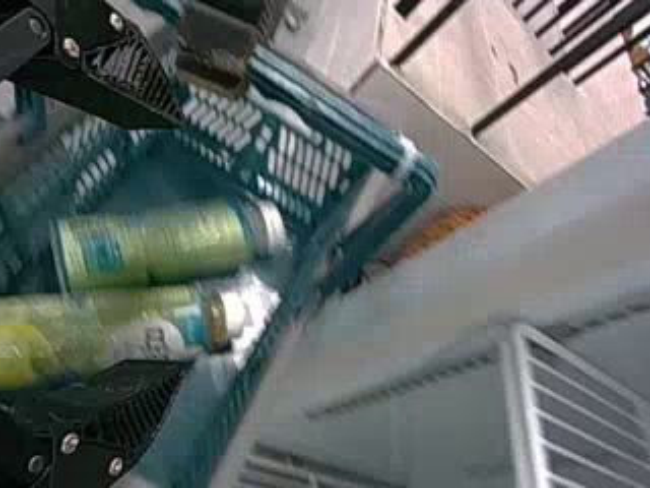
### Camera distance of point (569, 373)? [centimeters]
30.7 centimeters.

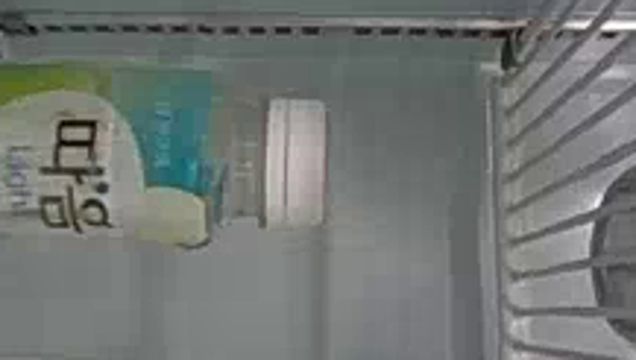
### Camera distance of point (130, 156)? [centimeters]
17.3 centimeters.

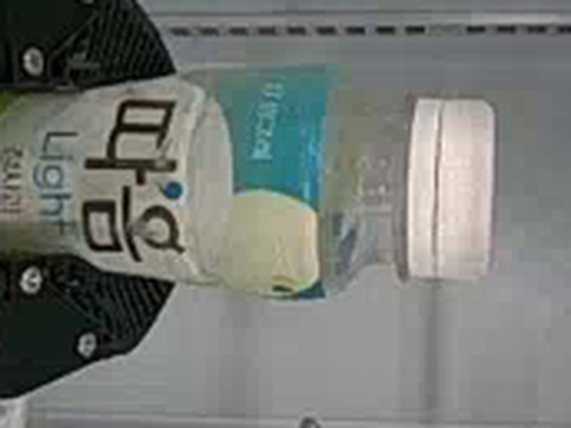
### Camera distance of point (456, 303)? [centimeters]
34.1 centimeters.

